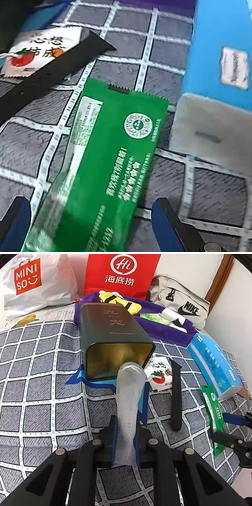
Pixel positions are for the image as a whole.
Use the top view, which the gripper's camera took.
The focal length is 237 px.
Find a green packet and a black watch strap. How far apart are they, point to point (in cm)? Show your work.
Green packet: at (105, 183), depth ≈ 12.9 cm
Black watch strap: at (40, 83), depth ≈ 17.6 cm
Offset across the image ≈ 8.3 cm
Depth offset = 17.6 − 12.9 = 4.7 cm
Straight-line distance = √(offset across the image² + depth offset²) = √(8.3² + 4.7²) = 9.5 cm
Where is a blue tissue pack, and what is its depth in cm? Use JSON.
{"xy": [251, 64], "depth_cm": 9.6}
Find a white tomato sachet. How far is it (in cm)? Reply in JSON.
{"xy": [40, 53], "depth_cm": 19.3}
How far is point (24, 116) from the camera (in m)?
0.16
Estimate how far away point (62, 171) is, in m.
0.13
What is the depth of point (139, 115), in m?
0.14
